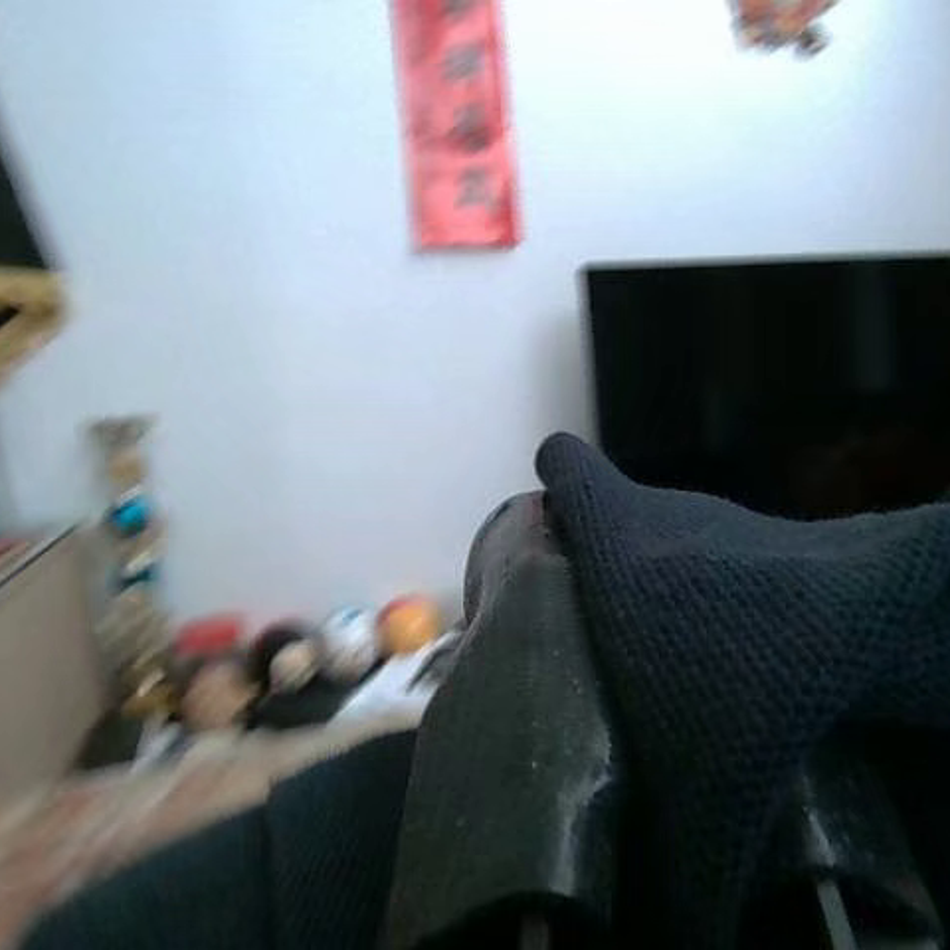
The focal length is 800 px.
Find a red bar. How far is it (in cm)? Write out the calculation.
Pixel: (462, 177)
Edge pixels: (405, 127), (508, 118)
Span in the image = sqrt((508 - 405)^2 + (127 - 118)^2) = 103 px
True span: about 16.4 cm
Distance from the camera = focal length * true span / span in the image = 800 * 16.4 / 103 = 127.4 cm
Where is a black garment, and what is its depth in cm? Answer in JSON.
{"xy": [749, 634], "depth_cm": 5.9}
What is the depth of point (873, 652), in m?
0.06
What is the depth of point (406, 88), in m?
1.23
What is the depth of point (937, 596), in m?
0.06
